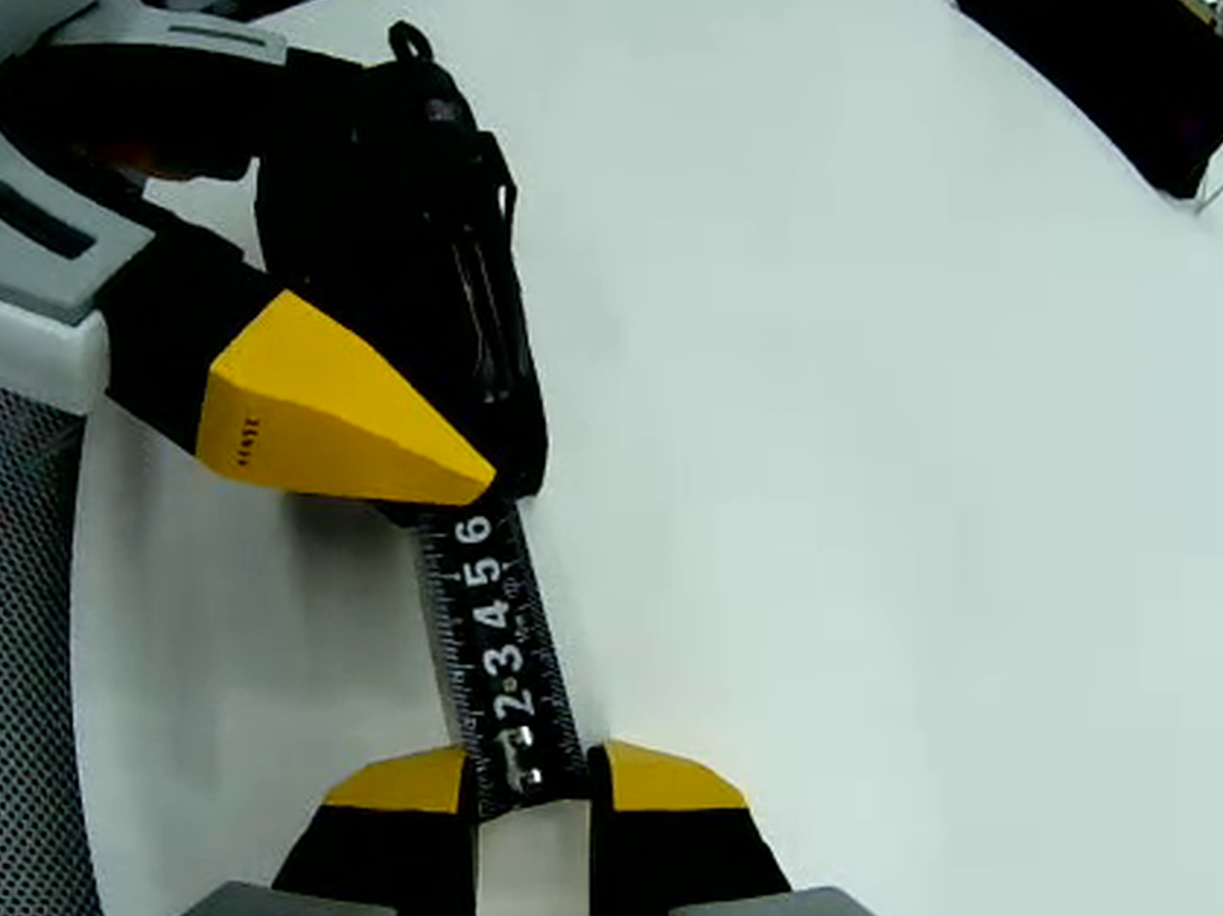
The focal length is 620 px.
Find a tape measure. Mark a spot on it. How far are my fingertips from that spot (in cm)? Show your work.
Where the fingertips would meet: at (553, 721), depth ~ 12.5 cm
Tape measure: at (500, 669), depth ~ 11.1 cm
Ahead = object depth - fingertip depth = 11.1 - 12.5 = -1.4 cm
Right of the fingertips ~ -1.1 cm
Down from the fingertips ~ -1.8 cm
Distance = sqrt(ahead**2 + right**2 + down**2) = sqrt((-1.4)**2 + (-1.1)**2 + (-1.8)**2) = 2.5 cm
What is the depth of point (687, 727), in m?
0.127
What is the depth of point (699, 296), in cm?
17.9
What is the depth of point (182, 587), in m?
0.149
